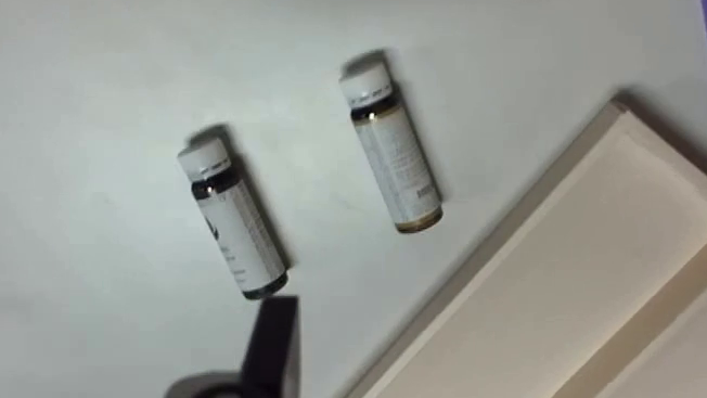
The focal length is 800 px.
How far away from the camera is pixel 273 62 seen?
368 mm

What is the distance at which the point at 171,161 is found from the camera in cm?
38.3

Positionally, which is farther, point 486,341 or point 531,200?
point 486,341

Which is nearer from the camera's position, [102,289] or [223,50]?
[223,50]

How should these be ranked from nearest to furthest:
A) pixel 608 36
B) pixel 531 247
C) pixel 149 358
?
pixel 608 36
pixel 531 247
pixel 149 358

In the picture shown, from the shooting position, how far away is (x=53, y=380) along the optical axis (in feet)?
1.389

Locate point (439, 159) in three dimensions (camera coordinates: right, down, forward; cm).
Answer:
(4.1, -1.8, 38.1)

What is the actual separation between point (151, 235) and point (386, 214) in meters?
0.117

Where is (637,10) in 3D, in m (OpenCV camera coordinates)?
(0.127, -0.084, 0.358)

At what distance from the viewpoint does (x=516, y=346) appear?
16.01 inches

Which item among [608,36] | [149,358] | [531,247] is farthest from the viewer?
[149,358]

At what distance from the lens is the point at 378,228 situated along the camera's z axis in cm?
39.2

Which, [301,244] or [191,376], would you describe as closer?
[301,244]

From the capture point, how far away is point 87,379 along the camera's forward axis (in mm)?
422

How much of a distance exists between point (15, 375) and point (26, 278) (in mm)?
59

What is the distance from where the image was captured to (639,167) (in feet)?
1.223

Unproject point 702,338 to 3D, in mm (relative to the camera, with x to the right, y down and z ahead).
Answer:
(179, 72, 401)

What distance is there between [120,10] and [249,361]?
27.2cm

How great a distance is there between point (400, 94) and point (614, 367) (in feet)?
0.565

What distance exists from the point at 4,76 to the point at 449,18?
0.673 ft

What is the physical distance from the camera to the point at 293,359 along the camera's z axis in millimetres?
138

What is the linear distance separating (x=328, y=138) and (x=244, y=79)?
4.7cm

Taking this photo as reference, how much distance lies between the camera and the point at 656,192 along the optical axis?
377 millimetres
